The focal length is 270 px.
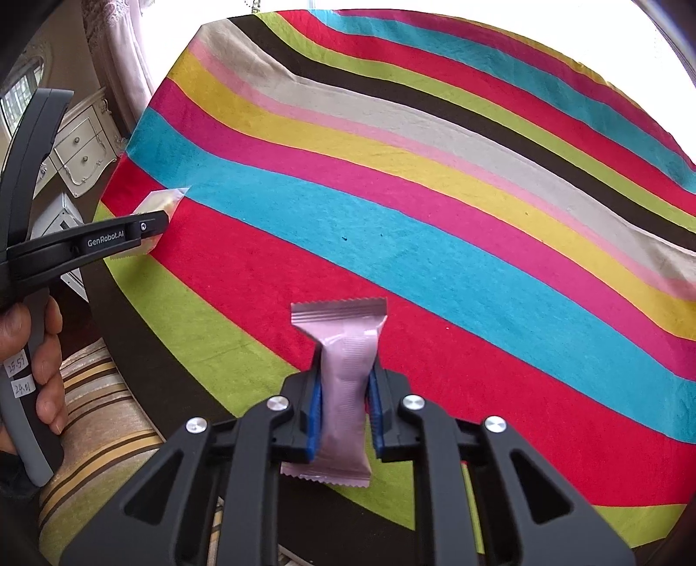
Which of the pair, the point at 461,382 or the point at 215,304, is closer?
the point at 461,382

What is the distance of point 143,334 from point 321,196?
17.9 centimetres

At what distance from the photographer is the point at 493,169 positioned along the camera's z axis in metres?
0.22

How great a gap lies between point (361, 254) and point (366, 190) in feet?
0.23

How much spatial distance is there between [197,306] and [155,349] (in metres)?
0.04

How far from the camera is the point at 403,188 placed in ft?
0.70

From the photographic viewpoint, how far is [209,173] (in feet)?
0.81

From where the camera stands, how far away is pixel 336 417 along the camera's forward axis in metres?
0.09

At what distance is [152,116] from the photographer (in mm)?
213

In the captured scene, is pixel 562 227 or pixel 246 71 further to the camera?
pixel 246 71

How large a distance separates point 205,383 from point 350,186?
0.608ft

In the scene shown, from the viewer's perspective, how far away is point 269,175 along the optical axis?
234 mm

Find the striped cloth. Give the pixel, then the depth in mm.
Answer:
(435,209), 198 mm

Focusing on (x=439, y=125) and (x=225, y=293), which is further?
(x=439, y=125)

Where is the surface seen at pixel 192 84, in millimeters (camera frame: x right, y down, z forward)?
(-201, -263, 229)

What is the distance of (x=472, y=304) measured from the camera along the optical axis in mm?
154

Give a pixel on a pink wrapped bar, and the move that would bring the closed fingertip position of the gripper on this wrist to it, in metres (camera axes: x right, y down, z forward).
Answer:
(344,388), offset (-0.002, 0.001, -0.036)

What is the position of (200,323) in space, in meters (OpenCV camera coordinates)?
(-0.097, 0.024, 0.157)

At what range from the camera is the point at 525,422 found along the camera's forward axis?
0.368 ft
